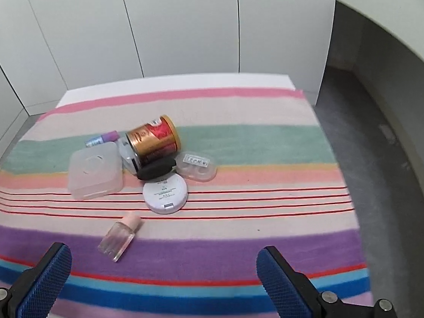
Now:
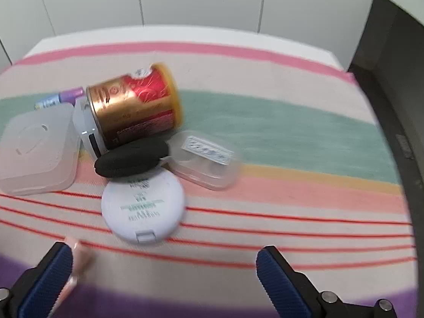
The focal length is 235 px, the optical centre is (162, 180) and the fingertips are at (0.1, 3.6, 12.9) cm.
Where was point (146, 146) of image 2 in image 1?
[163, 161]
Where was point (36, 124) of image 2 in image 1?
[93, 156]
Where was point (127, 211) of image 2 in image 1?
[158, 195]
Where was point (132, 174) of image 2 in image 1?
[157, 176]
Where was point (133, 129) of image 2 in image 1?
[155, 154]
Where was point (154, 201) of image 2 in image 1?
[171, 189]
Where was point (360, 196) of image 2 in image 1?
[299, 175]
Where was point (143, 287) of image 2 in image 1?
[170, 234]
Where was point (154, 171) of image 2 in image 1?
[169, 174]
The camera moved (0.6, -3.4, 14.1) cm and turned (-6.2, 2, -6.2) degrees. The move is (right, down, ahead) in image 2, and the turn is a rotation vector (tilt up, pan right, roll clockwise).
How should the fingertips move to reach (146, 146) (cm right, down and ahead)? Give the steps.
Same point in image 1: (163, 161)
Lens distortion: small
Corrected for the turn = (163, 161) rotated by (6.2, -2, 6.2) degrees = (158, 135)
Parallax in x = 158 - 146 = 12 px
Pixels from centre = 158 - 162 = -4 px
Depth = (focal length × move right - pixels from centre × move ahead) / parallax = (235 × 0.6 - (-4) × 14.1) / 12 = (141 - (-56.4)) / 12 = 197.4 / 12 = 16.4 cm
Right of the camera = (x - centre x) × depth / focal length = (146 - 162) × 16.4 / 235 = -1.1 cm
Down from the camera = (y - centre y) × depth / focal length = (146 - 180) × 16.4 / 235 = -2.4 cm
From the fingertips = (right, down, depth) - fingertips = (-1.1, -2.4, 16.4) - (0.1, 3.6, 12.9) = (-1.2, -6.0, 3.5) cm
Is that point where the fingertips would close? no
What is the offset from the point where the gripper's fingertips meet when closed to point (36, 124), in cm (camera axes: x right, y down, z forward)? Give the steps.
Same point in image 1: (93, 156)
Lens distortion: too large to triangulate
Depth by eye ≈ 18.6 cm
Right of the camera ≈ -11.3 cm
Down from the camera ≈ -5.1 cm
From the fingertips = (right, down, depth) - fingertips = (-11.3, -5.1, 18.6) - (0.1, 3.6, 12.9) = (-11.4, -8.7, 5.7) cm
Is that point where the fingertips would close? no
